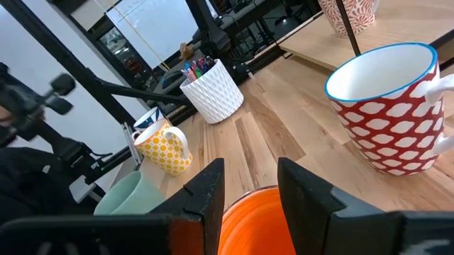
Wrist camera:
Question: To slide the white blue-rimmed mug located at [399, 69] horizontally in the image until it touches the green mug located at [135, 197], which way does the white blue-rimmed mug located at [399, 69] move, left or right?
Answer: left

Question: I want a half-size crop that excludes the white blue-rimmed mug located at [399, 69]. Which half do I discard, right or left?
Answer: right

Question: The arm nudges the white handle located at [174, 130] directly toward the orange round ceramic mug located at [254, 231]. In which image direction does the white handle move, left or right?
Answer: right

Question: Cutting a taut straight cable from the camera to each object, which object, the orange round ceramic mug located at [254, 231] or the orange-patterned mug located at [161, 141], gets the shorter cable?
Answer: the orange round ceramic mug

Question: If the orange round ceramic mug located at [254, 231] were mistakenly moved to exactly where the white handle is, would it shift to the right or left?
Answer: left

Question: A robot ignoring depth compares the image sizes of the orange-patterned mug located at [161, 141] and the orange round ceramic mug located at [254, 231]. Would it overestimate or underestimate the true size of the orange-patterned mug located at [161, 141] relative to the orange round ceramic mug located at [254, 231]?
Answer: underestimate

